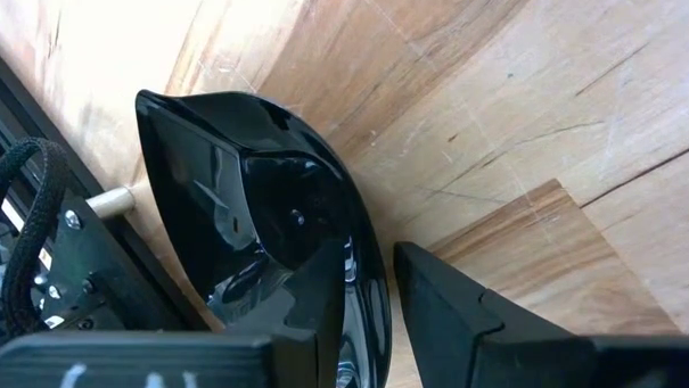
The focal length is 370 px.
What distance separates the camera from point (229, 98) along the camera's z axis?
101 mm

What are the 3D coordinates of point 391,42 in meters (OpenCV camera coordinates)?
(0.011, -0.036, 0.087)

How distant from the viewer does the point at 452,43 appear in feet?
0.26

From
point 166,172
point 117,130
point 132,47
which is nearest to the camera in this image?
point 166,172

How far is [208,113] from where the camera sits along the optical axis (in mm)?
101

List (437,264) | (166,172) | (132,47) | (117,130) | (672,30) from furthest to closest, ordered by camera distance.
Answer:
(117,130)
(132,47)
(166,172)
(437,264)
(672,30)

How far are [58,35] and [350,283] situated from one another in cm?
17.4

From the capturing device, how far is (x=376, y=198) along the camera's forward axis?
10.7cm

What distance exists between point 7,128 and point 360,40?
206mm

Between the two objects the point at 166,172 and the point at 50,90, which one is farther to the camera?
the point at 50,90

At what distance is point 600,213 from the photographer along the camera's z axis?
0.258 ft

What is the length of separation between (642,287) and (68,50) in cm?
22.5

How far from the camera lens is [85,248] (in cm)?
17.4

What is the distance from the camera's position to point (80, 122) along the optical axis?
0.18 metres

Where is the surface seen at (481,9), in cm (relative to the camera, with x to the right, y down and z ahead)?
(2.8, -3.8, 7.5)

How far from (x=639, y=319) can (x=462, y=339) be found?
0.165ft

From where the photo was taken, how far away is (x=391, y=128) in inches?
3.78

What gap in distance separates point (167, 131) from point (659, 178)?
0.395 ft

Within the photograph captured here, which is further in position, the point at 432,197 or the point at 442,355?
the point at 432,197

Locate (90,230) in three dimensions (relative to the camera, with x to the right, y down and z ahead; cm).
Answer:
(-11.7, 1.7, 16.9)

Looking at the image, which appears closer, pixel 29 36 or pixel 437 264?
pixel 437 264

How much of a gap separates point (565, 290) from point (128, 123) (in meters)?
0.18

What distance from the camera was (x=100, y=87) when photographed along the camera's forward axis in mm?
164
